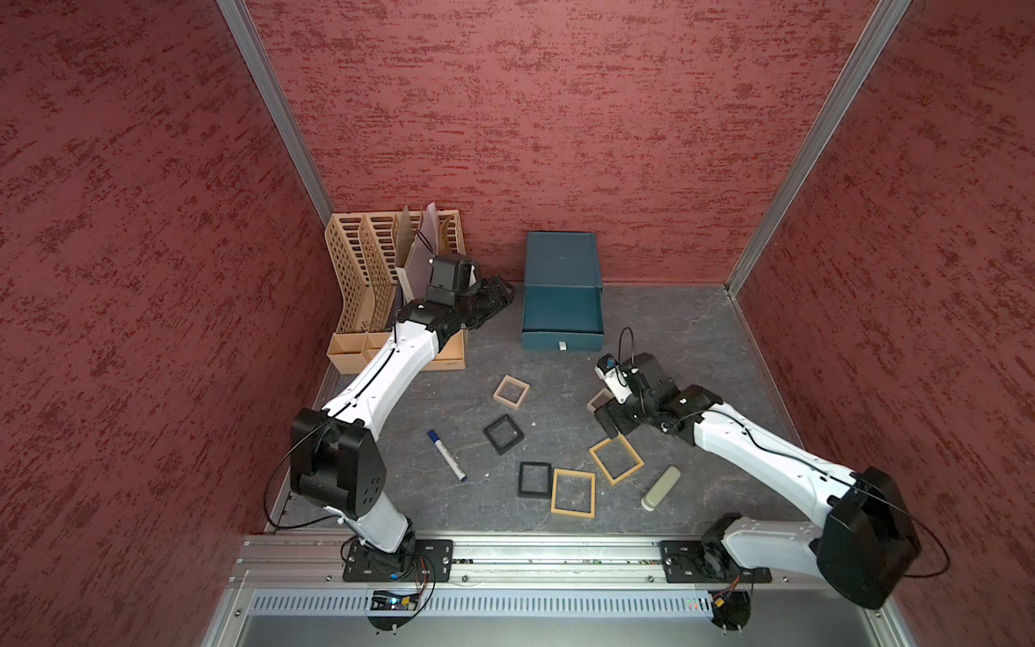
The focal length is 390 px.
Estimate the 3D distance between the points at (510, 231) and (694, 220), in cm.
51.7
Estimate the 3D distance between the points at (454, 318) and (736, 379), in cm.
79.6
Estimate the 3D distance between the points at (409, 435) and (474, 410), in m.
0.161
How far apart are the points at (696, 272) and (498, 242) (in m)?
0.637
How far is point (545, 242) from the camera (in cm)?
111.3
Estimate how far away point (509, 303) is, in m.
0.750
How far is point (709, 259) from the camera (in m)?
1.201
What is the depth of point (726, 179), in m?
0.992
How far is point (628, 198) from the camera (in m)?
1.030
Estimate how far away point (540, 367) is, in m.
1.046
